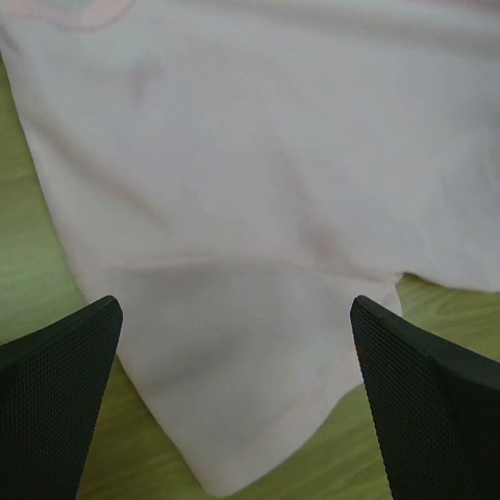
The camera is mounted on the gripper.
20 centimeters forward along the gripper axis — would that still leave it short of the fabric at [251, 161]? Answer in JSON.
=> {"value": false}
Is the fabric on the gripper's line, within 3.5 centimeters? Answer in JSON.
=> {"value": true}
